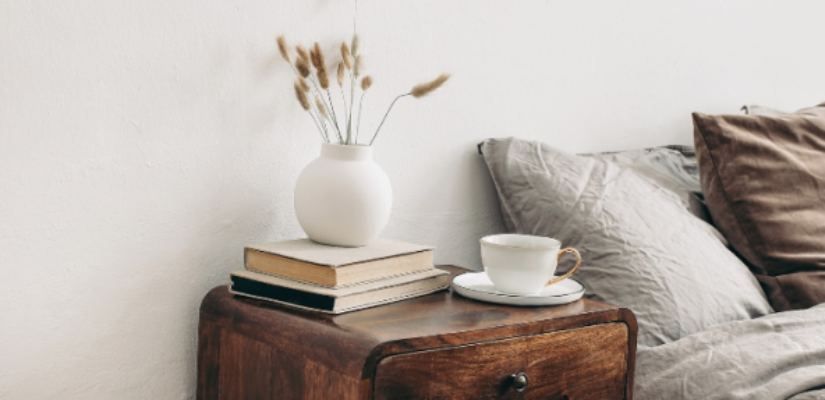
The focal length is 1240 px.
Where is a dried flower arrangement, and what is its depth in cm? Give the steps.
Pixel: (321, 85)
Edges: (280, 55), (425, 95)
Span in the image = √((425 - 280)² + (95 - 55)²) = 150 px
Physical span ≈ 18.7 cm
Depth = focal length × physical span / span in the image = 1240 × 18.7 / 150 = 154.6 cm
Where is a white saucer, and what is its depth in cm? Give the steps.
Pixel: (499, 297)
Edges: (453, 286), (583, 294)
Span in the image = √((583 - 453)² + (294 - 286)²) = 130 px
Physical span ≈ 15.2 cm
Depth = focal length × physical span / span in the image = 1240 × 15.2 / 130 = 145.0 cm
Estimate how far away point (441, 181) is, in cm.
172.9
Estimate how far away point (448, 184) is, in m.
1.74
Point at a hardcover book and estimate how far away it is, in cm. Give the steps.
Pixel: (337, 296)
Edges: (229, 290), (446, 285)
Span in the image = √((446 - 229)² + (290 - 285)²) = 217 px
Physical span ≈ 24.2 cm
Depth = focal length × physical span / span in the image = 1240 × 24.2 / 217 = 138.3 cm
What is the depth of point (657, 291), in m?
1.59
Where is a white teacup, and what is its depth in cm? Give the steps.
Pixel: (523, 262)
Edges: (481, 259), (580, 264)
Span in the image = √((580 - 481)² + (264 - 259)²) = 99 px
Physical span ≈ 11.3 cm
Depth = focal length × physical span / span in the image = 1240 × 11.3 / 99 = 141.5 cm
